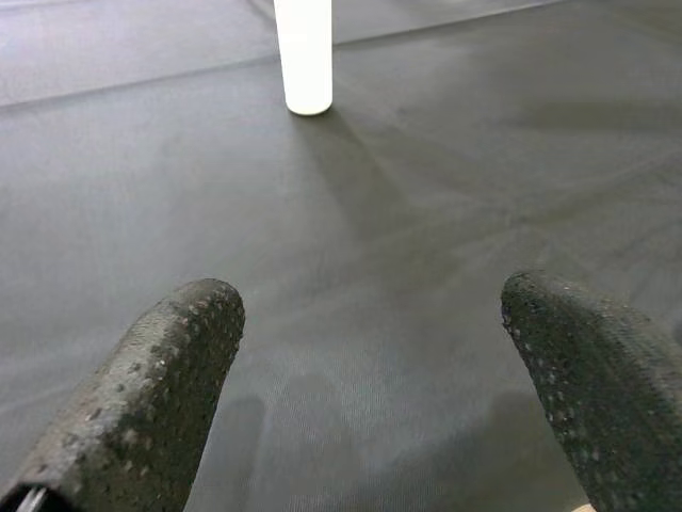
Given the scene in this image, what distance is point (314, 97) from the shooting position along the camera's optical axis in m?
0.298

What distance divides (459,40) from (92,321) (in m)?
0.375

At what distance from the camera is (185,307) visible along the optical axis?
0.258 feet

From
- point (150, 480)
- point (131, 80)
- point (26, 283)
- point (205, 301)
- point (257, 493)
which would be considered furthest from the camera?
point (131, 80)

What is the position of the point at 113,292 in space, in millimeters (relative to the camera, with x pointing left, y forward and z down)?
(110, 208, 18)

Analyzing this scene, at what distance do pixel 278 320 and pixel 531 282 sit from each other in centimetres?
12.6

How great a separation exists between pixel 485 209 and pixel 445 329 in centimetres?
8.7

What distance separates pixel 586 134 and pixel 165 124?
0.293 metres

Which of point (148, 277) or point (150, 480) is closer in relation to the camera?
point (150, 480)

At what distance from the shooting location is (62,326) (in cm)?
19.5

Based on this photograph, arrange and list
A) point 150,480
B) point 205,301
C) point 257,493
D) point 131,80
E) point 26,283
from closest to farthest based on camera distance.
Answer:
point 150,480 → point 205,301 → point 257,493 → point 26,283 → point 131,80

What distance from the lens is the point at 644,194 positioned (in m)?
0.255

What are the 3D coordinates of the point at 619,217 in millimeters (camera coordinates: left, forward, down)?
(-156, 243, -22)

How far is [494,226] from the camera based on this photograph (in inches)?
9.38

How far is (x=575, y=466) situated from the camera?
0.079 meters

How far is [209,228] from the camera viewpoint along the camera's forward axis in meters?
0.236

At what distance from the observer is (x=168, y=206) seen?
24.8cm

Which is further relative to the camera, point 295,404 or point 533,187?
point 533,187

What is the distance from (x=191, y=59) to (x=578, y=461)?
396 millimetres

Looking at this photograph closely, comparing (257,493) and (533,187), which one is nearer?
(257,493)

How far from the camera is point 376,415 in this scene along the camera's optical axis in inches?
6.61

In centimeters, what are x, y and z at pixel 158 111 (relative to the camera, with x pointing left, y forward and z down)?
(13.6, 31.7, -10.6)
